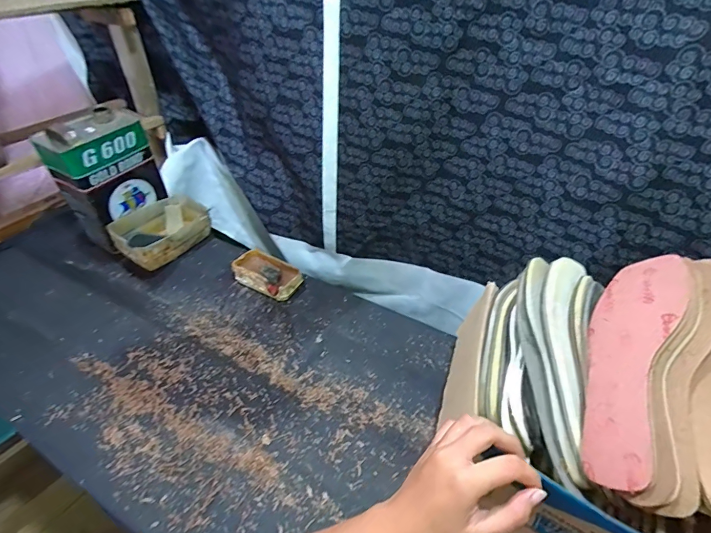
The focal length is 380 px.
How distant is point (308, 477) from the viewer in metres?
0.50

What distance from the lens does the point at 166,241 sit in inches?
30.42

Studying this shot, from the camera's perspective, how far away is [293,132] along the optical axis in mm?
771

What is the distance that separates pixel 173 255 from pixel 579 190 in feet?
2.57

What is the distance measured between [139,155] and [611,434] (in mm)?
903

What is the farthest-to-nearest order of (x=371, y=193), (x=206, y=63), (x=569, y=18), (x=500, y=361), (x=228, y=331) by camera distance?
1. (x=206, y=63)
2. (x=371, y=193)
3. (x=228, y=331)
4. (x=569, y=18)
5. (x=500, y=361)

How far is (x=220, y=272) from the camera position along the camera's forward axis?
2.593 feet

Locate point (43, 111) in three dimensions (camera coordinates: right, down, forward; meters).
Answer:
(-1.091, -0.542, 1.340)

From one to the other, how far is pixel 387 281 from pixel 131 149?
62.3 cm

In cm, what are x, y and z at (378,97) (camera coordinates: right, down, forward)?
(4.2, -30.1, 68.3)

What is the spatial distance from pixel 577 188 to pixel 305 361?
538mm

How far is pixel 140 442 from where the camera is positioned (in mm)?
525

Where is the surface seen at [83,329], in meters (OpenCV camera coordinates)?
(-0.482, 0.111, 0.680)

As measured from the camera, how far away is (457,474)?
0.29 meters

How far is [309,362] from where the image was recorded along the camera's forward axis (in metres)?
0.65

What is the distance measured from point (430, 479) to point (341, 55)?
0.66m

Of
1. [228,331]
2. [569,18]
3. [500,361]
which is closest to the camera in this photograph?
[500,361]

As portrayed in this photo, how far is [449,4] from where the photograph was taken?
0.58 m

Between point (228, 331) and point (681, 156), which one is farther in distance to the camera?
point (228, 331)

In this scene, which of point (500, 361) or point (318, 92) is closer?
point (500, 361)

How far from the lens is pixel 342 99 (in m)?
0.72

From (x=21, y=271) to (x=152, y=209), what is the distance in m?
0.30
